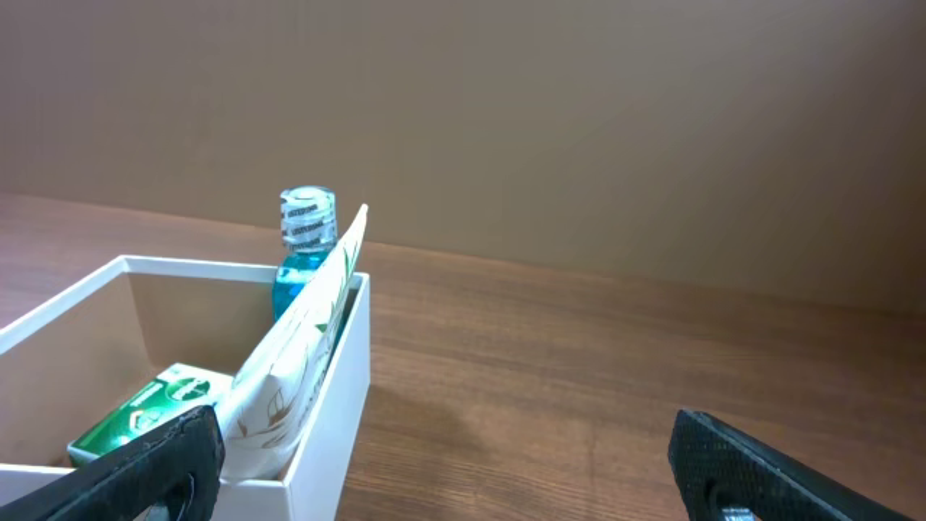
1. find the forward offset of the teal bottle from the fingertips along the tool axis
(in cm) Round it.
18 centimetres
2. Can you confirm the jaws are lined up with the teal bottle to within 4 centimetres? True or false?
False
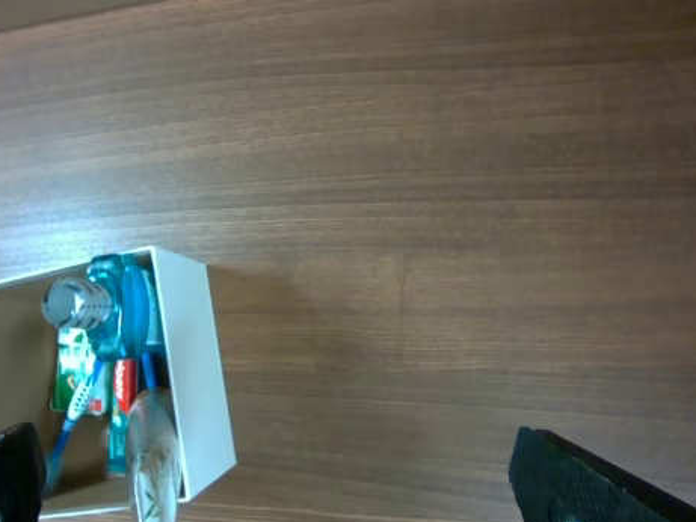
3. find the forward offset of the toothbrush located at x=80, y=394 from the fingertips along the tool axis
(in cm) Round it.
28 centimetres
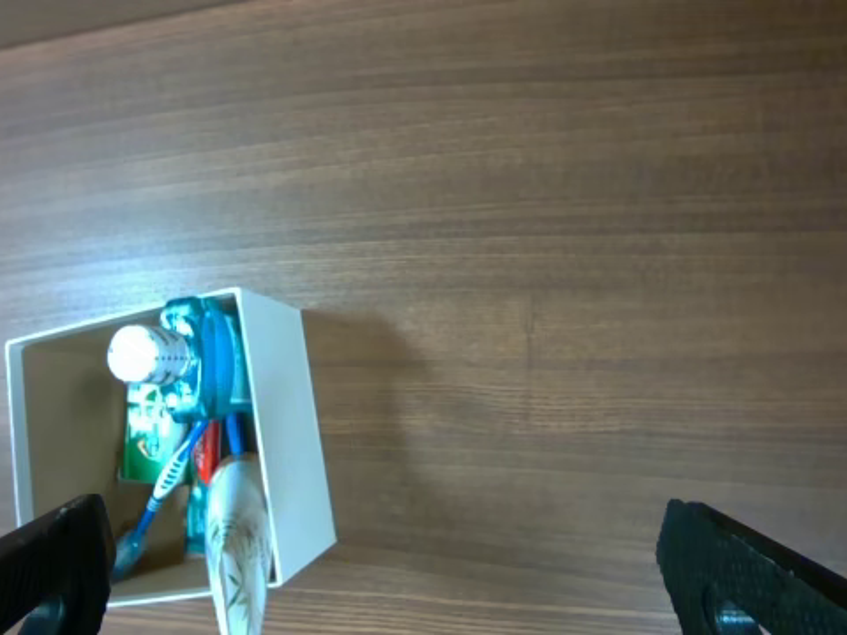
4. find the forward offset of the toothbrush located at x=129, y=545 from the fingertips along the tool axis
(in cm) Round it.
26 centimetres
